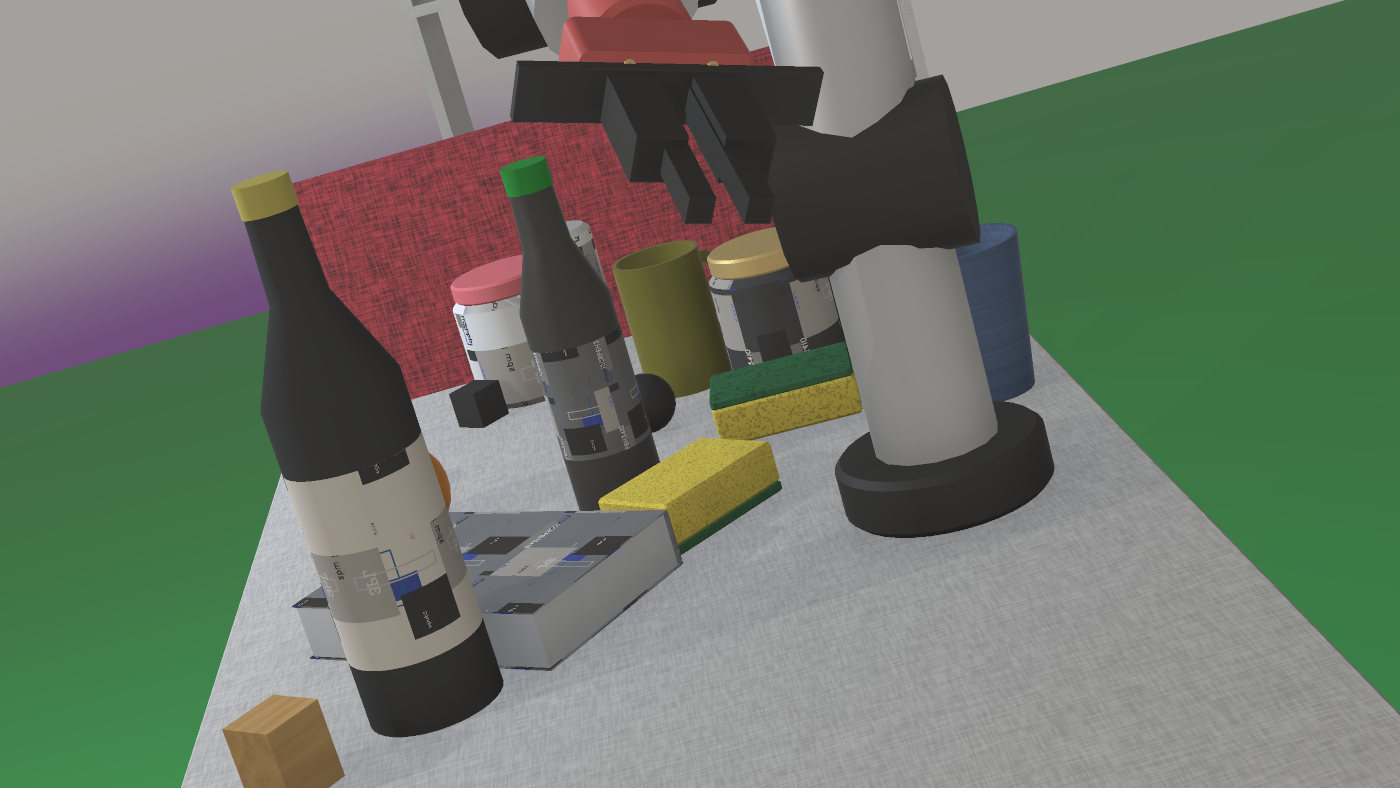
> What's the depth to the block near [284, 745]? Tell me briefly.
Close to 1072 millimetres.
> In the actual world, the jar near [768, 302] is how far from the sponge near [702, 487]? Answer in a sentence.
It's about 268 millimetres.
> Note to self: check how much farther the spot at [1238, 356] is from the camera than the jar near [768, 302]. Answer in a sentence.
The gap is 2044 millimetres.
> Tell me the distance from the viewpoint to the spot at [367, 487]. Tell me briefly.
Close to 1086 millimetres.
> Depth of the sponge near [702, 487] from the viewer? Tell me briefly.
1280 millimetres.
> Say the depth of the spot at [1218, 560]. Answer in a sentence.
That's 1064 millimetres.
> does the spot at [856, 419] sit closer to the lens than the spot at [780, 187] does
no
